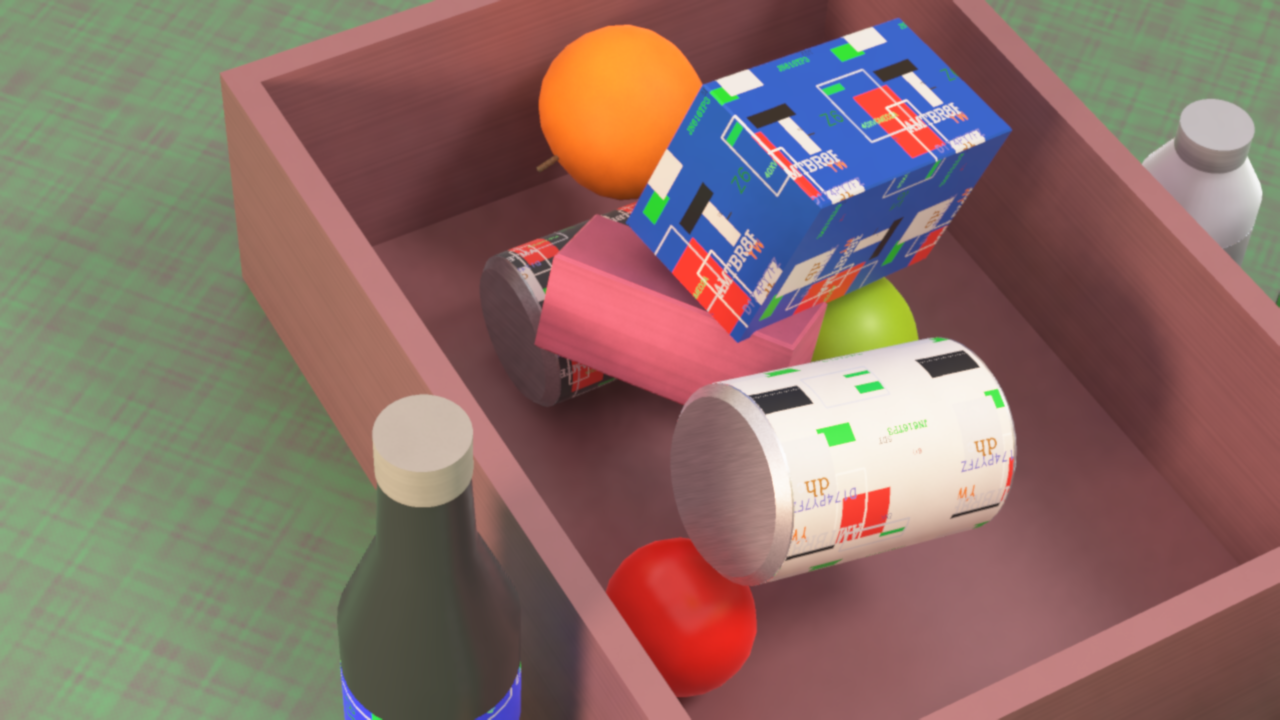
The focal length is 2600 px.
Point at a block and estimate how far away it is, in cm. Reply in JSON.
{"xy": [653, 320], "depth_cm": 98.2}
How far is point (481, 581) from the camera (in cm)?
82.1
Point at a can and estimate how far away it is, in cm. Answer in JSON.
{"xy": [841, 459], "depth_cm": 91.4}
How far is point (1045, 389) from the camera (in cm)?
110.1
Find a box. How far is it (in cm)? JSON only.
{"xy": [815, 175], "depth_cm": 92.7}
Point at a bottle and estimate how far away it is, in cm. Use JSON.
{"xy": [428, 583], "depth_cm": 80.9}
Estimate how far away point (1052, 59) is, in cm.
124.2
